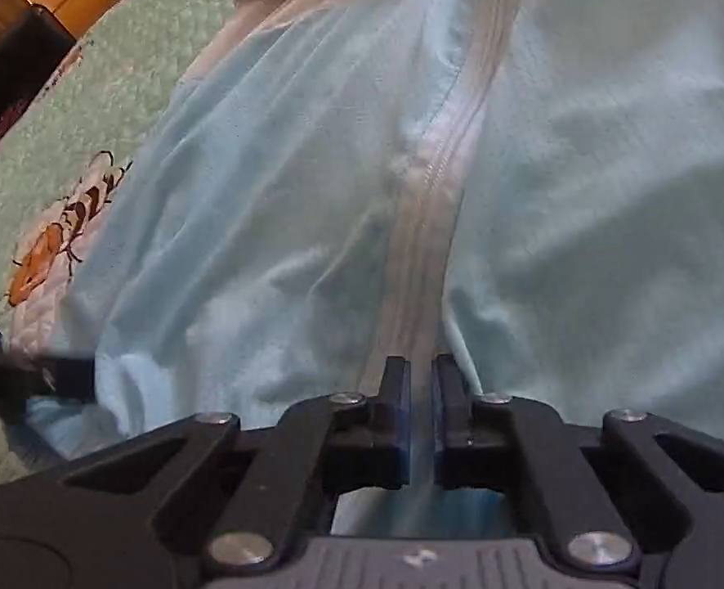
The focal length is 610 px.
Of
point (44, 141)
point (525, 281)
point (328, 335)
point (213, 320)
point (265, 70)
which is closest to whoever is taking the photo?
point (525, 281)

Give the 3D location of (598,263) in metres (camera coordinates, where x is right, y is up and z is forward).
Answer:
(0.054, 0.006, 0.134)

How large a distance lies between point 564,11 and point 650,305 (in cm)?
12.3

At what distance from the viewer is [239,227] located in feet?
0.755

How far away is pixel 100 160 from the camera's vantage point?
0.402 meters

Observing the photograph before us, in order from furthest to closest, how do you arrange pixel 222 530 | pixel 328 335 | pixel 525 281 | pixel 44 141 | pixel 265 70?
pixel 44 141 > pixel 265 70 > pixel 328 335 > pixel 525 281 > pixel 222 530

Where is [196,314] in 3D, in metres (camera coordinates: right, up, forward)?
(-0.060, -0.008, 0.218)

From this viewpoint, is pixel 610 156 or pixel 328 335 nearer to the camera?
pixel 610 156

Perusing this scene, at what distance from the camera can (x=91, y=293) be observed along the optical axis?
0.882ft

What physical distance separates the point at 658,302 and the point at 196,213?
18.8 cm

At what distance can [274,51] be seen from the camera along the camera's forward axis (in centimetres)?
30.4

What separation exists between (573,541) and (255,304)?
0.154 meters

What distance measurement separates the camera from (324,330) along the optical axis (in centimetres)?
17.7

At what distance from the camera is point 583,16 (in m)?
0.186

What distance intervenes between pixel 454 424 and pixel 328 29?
0.251 m

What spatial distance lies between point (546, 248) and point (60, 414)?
7.76 inches

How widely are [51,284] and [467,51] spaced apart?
26.2cm

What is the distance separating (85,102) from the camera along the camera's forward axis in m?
0.535

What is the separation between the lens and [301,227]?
20.6 cm

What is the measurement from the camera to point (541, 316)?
0.445 ft

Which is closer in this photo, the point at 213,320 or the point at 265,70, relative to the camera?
the point at 213,320

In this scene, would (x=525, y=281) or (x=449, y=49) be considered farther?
(x=449, y=49)

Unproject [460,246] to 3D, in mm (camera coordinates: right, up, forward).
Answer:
(25, 12, 155)
